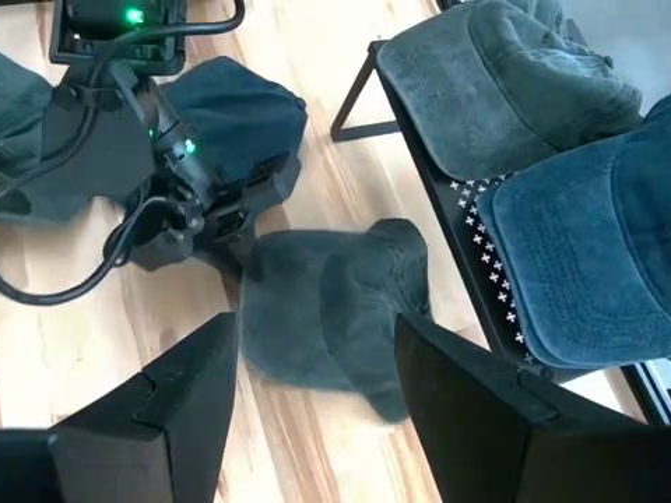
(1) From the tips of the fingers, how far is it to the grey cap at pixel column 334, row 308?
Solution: 32 centimetres.
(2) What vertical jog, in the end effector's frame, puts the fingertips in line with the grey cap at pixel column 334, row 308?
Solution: 14 centimetres down.
